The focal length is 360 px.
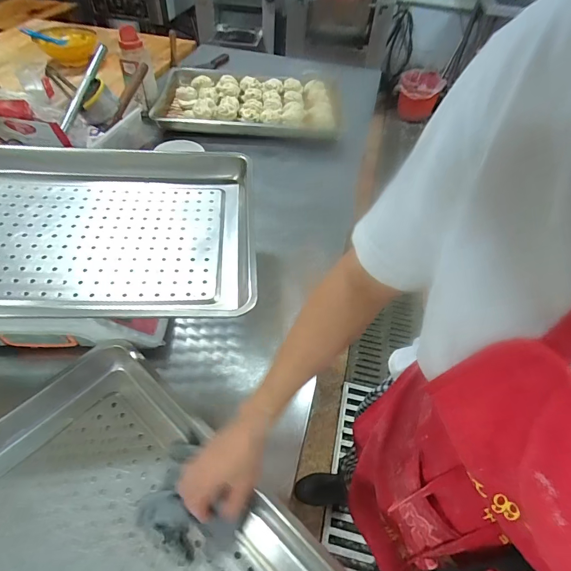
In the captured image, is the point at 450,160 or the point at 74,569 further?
the point at 74,569

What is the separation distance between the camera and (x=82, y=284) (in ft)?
1.802

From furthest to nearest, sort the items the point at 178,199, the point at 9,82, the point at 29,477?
the point at 9,82
the point at 178,199
the point at 29,477

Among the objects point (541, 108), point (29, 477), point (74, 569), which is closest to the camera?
point (541, 108)

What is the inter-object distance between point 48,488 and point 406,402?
489 mm

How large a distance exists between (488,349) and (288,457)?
375 millimetres

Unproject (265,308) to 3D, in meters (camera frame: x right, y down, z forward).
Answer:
(-0.039, 0.044, 0.703)

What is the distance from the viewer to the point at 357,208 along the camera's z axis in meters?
0.960

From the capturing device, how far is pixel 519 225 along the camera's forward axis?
0.638 ft

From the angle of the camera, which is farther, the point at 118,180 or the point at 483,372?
the point at 118,180

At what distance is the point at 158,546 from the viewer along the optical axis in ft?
1.478

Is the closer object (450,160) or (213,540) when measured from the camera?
(450,160)

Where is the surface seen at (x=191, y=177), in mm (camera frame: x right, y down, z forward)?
(-193, -222, 737)

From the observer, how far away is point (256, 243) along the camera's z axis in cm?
82.0

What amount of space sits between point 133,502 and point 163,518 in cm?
6.7

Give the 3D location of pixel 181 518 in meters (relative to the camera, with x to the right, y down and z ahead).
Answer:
(-0.128, 0.285, 0.441)

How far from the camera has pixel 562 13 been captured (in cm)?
16.0

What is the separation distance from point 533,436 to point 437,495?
0.192 meters

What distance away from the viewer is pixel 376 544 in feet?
1.996

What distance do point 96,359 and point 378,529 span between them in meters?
0.537

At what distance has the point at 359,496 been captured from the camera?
625mm

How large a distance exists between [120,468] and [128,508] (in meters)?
0.052

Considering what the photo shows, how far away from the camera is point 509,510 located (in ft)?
0.966
